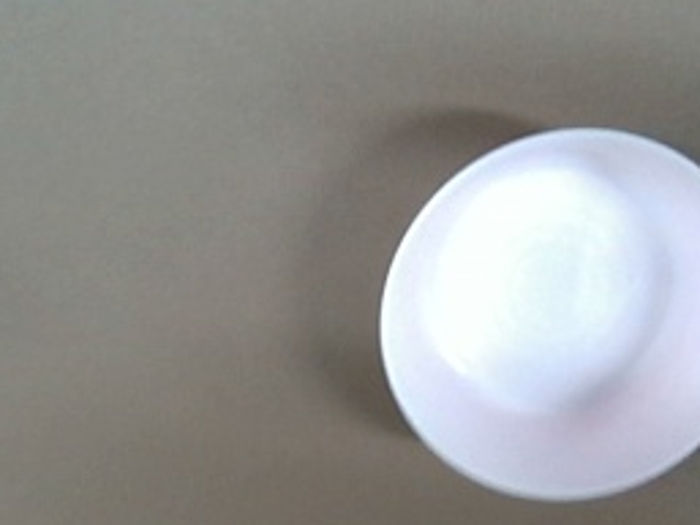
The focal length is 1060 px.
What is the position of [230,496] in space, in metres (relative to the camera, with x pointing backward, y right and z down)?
(-0.385, -0.044, 0.086)

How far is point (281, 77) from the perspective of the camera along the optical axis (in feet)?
1.15

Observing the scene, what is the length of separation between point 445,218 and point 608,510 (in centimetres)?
13.4

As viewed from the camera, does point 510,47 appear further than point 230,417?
No

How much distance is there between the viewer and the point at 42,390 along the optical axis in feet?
1.23

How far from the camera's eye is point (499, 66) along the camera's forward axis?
1.143 ft

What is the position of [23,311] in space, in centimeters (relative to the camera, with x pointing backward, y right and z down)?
(-36.9, -11.1, 1.7)

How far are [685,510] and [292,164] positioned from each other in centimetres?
19.4

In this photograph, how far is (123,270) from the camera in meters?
0.36

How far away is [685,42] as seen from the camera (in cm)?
34.5

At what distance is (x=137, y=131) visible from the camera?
354 mm

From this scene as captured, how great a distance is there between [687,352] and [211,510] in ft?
0.59

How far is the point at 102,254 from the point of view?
36.4cm

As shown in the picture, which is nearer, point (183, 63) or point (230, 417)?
point (183, 63)

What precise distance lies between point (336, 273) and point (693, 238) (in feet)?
0.39

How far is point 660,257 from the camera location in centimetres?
35.2

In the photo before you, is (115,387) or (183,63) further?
(115,387)

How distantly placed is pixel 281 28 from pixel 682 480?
21.5 centimetres

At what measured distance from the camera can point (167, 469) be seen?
15.06 inches

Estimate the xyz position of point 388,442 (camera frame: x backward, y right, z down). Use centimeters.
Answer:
(-37.9, 1.4, 6.5)

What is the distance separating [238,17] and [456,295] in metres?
0.11
